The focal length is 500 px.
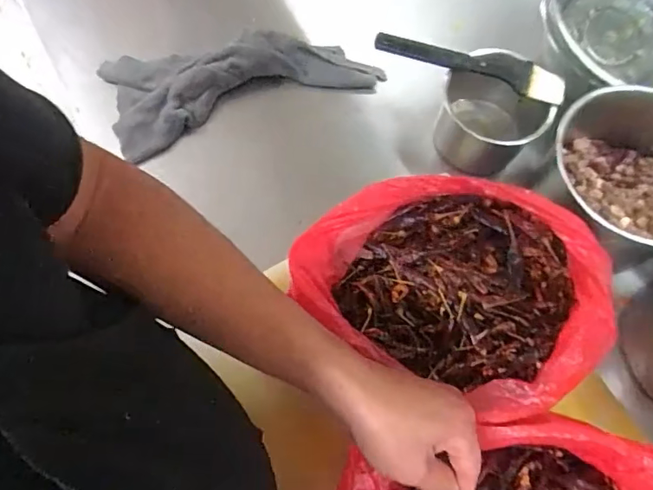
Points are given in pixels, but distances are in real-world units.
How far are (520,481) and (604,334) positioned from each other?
0.14 m

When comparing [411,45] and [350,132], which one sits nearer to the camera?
[411,45]

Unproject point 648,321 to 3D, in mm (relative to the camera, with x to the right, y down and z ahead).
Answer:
(352, 84, 548)

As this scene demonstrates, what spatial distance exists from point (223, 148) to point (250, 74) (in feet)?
0.32

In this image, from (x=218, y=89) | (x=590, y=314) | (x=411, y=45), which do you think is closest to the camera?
(x=590, y=314)

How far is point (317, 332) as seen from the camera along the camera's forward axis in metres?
0.35

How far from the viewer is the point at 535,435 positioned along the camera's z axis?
39.1 cm

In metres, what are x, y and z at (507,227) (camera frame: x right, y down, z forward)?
(0.174, -0.017, 0.482)

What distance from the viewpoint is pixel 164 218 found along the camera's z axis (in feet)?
1.18

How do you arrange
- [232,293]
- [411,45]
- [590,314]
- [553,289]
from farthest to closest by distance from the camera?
[411,45], [553,289], [590,314], [232,293]

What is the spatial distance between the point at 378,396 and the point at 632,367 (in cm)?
37.2

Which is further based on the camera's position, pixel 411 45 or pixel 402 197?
pixel 411 45

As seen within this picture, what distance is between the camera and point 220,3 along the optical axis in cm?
81.4

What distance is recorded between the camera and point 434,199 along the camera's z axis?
1.653 feet

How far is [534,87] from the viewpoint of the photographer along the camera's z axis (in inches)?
20.93

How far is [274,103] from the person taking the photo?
63.0cm

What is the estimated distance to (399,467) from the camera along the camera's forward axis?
1.123 feet

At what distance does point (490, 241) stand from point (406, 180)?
98 mm

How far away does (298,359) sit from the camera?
0.34 metres

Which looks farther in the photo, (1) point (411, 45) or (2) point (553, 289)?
(1) point (411, 45)

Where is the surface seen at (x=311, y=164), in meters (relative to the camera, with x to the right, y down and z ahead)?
(-0.019, -0.103, 0.635)

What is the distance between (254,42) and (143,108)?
0.515 ft

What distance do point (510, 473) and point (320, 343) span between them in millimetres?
221
